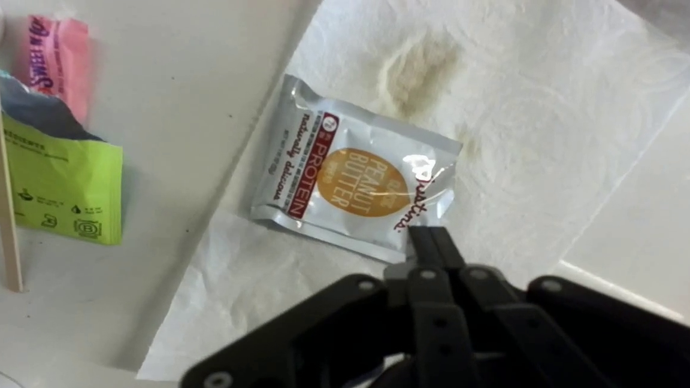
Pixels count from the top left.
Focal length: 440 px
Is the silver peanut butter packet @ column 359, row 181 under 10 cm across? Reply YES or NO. YES
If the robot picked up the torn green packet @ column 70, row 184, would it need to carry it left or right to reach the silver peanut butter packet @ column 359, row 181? right
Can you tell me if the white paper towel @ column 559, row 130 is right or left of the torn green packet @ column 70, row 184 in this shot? right
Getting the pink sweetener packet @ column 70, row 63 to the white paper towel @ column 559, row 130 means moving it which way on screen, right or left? right
